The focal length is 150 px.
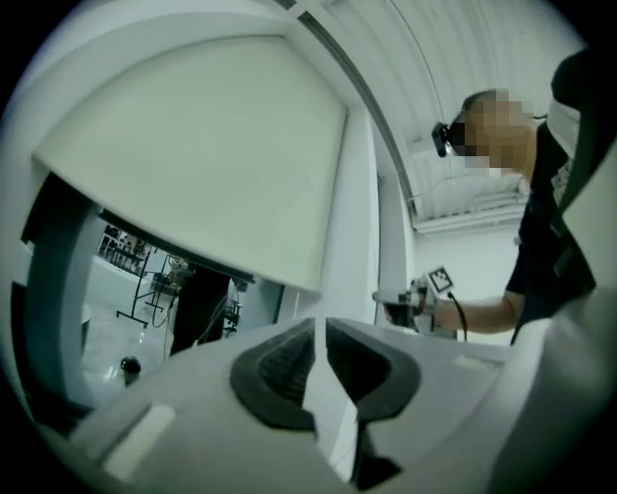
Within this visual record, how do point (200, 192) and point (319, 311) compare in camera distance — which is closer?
point (200, 192)

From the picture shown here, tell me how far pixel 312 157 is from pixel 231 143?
32.1cm

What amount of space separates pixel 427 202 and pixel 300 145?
2295mm

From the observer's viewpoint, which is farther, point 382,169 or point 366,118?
point 382,169

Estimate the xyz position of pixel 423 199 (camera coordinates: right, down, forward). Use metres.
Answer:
(1.705, -0.704, 1.788)

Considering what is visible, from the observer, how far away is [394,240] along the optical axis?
1105 millimetres

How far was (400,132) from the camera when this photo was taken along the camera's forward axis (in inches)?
38.04

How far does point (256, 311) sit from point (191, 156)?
0.655m

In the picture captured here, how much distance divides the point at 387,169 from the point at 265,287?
5.057 feet

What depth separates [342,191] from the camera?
57.7 cm

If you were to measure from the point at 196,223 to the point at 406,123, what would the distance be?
1772mm

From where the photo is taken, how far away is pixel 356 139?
2.189 ft

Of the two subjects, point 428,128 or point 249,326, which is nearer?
point 249,326

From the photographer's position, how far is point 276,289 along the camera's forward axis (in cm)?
63.0

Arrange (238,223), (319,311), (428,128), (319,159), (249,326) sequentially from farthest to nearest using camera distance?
(428,128)
(249,326)
(319,159)
(319,311)
(238,223)

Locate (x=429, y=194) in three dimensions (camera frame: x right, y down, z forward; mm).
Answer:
(1714, -743, 1663)

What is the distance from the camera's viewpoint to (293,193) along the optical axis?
43.5 cm

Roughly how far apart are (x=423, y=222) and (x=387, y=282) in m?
1.506

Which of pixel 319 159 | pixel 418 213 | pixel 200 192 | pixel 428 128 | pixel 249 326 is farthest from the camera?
pixel 418 213

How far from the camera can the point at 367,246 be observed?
41.6cm

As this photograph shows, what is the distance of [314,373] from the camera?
13.80 inches

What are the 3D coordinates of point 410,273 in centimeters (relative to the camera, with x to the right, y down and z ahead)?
(88.3, 23.3, 111.8)

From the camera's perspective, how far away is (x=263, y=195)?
0.358 m
